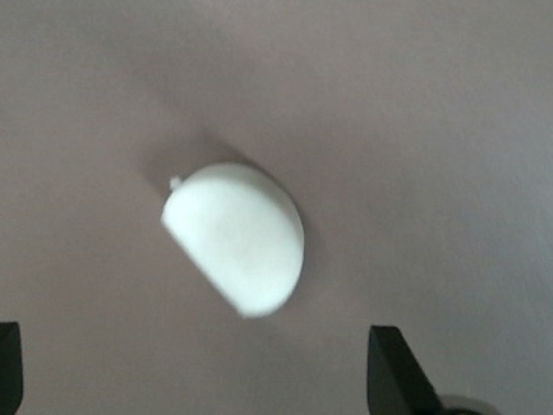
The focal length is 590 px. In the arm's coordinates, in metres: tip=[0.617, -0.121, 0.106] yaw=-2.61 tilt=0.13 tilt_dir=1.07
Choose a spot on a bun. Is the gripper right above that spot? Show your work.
Bun: pixel (234, 239)
Spot straight below the gripper: (226, 261)
Gap right in the picture ~ 0.003 m
Gap up in the picture ~ 0.010 m
Picture right, in the arm's axes = (cos(yaw), sin(yaw)) = (cos(-2.61), sin(-2.61)) = (-0.862, -0.507)
Picture up, in the arm's axes = (-sin(yaw), cos(yaw)) = (0.507, -0.862)
Move = gap right * picture right + gap up * picture up = 0.003 * (-0.862, -0.507) + 0.010 * (0.507, -0.862) = (0.002, -0.010) m
Target = tip + move = (0.617, -0.121) + (0.002, -0.010) = (0.619, -0.131) m
Length of the move = sqrt(0.002**2 + (-0.010)**2) = 0.010 m
Lined up (within 0.02 m)? 0.010 < 0.02, so yes
